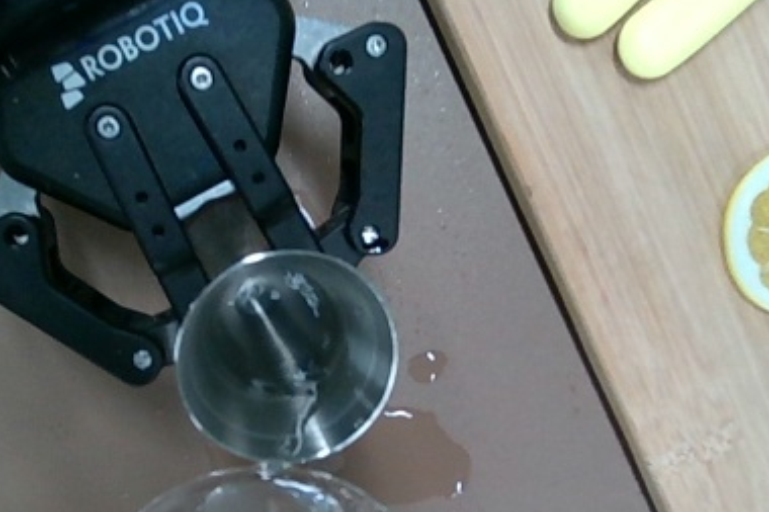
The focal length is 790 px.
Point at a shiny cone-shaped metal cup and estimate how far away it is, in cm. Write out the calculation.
Position in the image: (286, 347)
Opposite edges: (177, 357), (395, 357)
Size in the image = 395 - 177 = 218 px
Physical size ~ 4.3 cm
Distance from the camera = focal length * physical size / size in the image = 790 * 4.3 / 218 = 15.6 cm
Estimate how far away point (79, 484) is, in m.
0.303
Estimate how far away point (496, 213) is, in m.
0.286
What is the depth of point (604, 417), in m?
0.298
